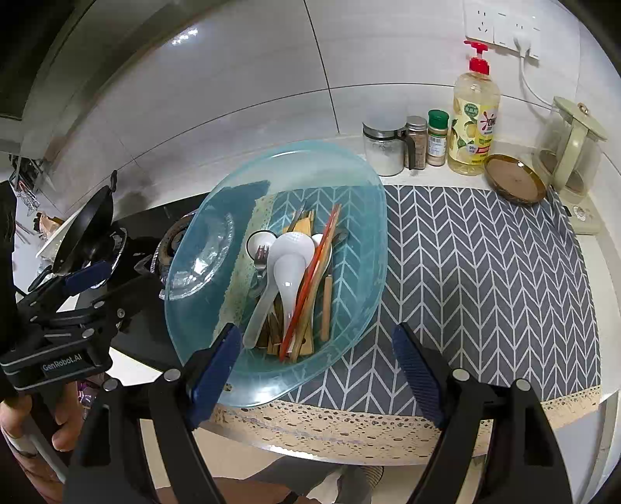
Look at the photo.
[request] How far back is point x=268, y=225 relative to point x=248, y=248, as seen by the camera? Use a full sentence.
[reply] The extra depth of point x=268, y=225 over point x=248, y=248 is 60 millimetres.
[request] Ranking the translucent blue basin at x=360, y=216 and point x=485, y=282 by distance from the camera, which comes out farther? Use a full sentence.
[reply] Between the translucent blue basin at x=360, y=216 and point x=485, y=282, the object deeper in the scene is the translucent blue basin at x=360, y=216.
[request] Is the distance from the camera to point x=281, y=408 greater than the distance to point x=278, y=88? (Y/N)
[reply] N
